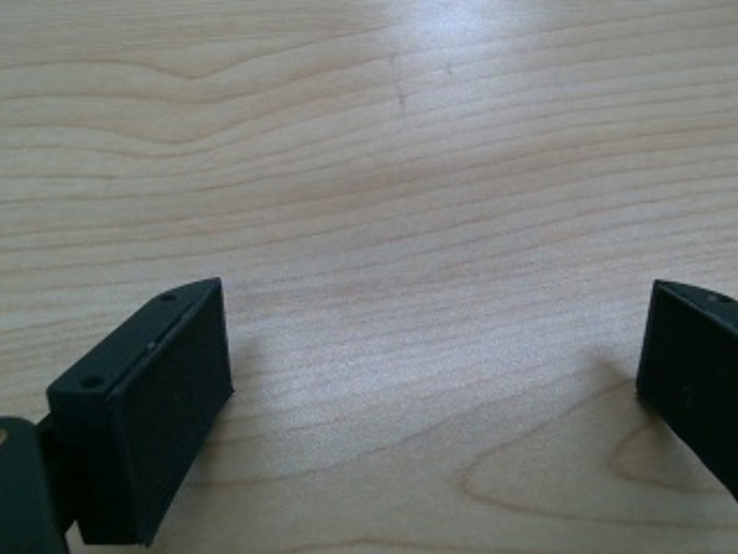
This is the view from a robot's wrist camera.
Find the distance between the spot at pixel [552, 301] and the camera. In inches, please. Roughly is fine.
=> 4
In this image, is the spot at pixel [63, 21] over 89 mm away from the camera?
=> yep
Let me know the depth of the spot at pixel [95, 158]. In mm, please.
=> 133
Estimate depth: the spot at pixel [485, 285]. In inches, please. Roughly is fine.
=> 4
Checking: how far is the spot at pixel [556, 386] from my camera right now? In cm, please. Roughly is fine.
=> 10
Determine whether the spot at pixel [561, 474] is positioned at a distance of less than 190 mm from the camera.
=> yep
